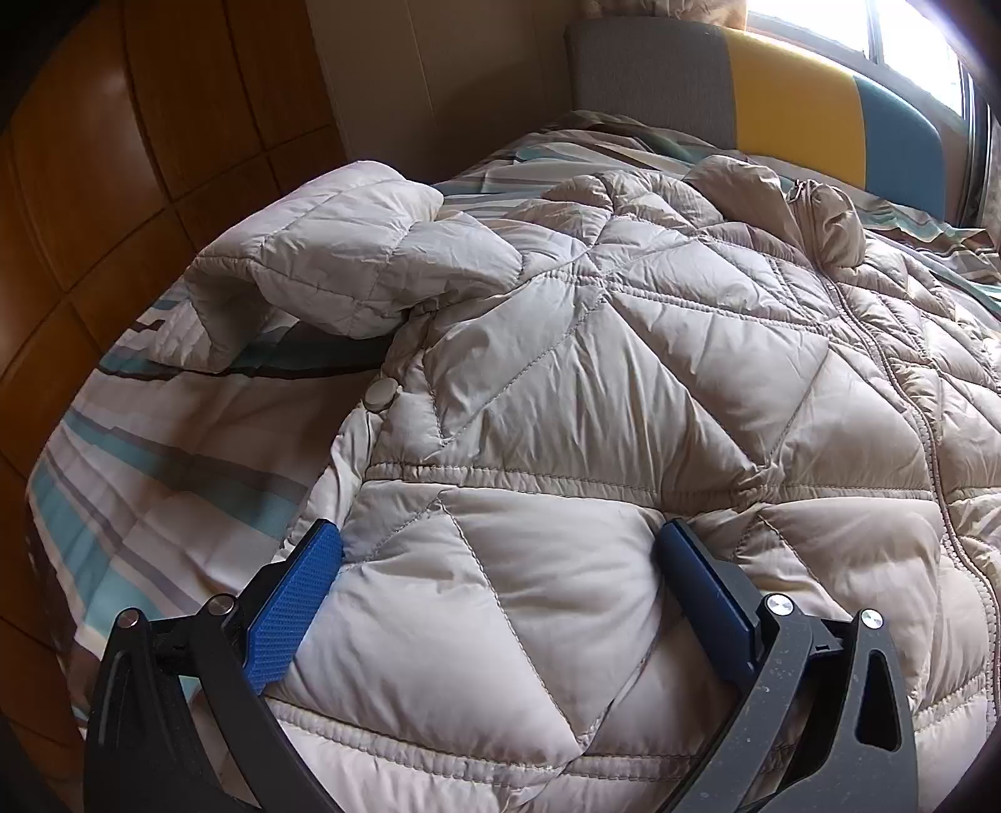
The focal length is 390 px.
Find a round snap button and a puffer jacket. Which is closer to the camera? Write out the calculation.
Round snap button: at (382, 394), depth ≈ 12.8 cm
Puffer jacket: at (625, 388), depth ≈ 10.8 cm
Depths: 10.8 < 12.8
Closer: puffer jacket
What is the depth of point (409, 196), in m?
0.162
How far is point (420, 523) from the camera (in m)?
0.102
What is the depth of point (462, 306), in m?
0.140
